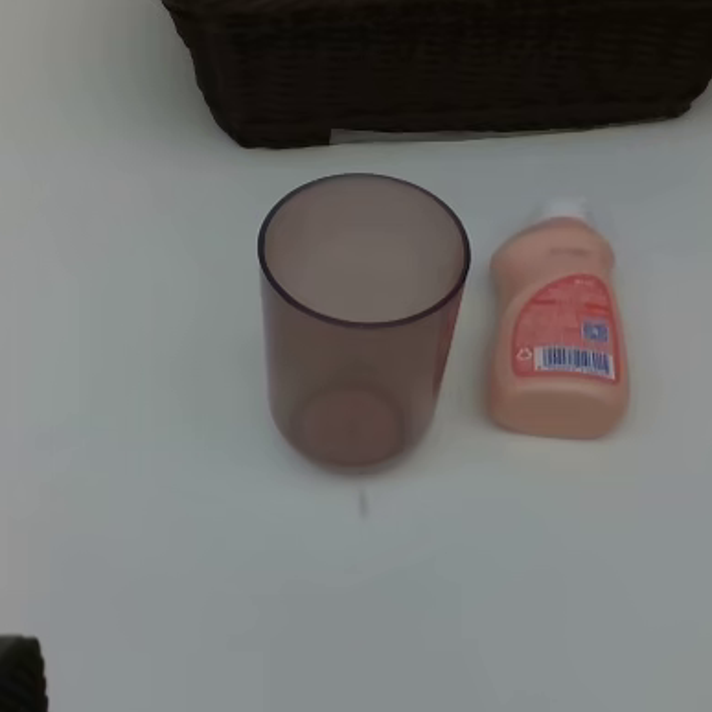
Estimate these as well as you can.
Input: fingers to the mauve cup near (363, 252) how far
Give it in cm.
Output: 26.4
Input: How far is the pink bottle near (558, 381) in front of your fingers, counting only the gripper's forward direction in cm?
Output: 28.1
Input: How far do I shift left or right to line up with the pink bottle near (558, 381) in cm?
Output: right: 7.5
